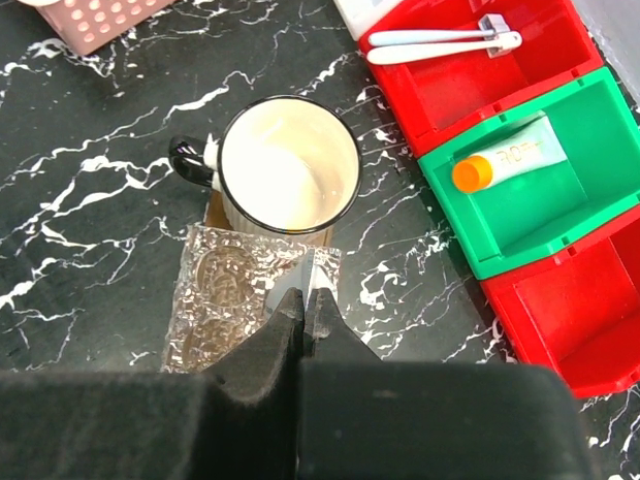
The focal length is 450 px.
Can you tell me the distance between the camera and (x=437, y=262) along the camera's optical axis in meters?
0.412

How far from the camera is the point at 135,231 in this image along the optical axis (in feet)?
1.200

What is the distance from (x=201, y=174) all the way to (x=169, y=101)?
0.409ft

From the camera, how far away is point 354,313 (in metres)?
0.389

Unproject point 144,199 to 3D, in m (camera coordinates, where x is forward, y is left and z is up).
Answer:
(0.371, 0.144, 0.033)

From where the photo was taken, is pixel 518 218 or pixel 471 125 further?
pixel 518 218

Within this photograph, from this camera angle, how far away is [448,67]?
1.449 ft

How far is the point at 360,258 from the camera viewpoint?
1.307 feet

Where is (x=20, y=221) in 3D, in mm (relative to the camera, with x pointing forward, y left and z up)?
(351, 233, 14)

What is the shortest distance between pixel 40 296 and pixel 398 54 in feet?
1.132

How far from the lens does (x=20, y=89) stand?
366 mm

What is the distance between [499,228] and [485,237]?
5.9 cm

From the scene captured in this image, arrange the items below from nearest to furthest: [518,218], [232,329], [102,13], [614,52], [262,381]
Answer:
[262,381] → [232,329] → [102,13] → [518,218] → [614,52]

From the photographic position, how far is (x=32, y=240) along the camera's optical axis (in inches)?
13.80

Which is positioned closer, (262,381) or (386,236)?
(262,381)

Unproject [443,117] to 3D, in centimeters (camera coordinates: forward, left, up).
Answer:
(43.3, -12.0, 11.9)

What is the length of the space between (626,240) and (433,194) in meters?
0.199

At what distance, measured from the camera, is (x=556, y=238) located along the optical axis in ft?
1.149

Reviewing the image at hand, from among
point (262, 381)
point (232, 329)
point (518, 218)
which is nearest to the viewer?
point (262, 381)

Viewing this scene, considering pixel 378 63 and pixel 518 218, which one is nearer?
pixel 378 63

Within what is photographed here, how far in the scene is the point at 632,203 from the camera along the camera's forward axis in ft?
1.216

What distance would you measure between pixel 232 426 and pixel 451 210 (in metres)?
0.364

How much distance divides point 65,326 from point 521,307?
366 millimetres
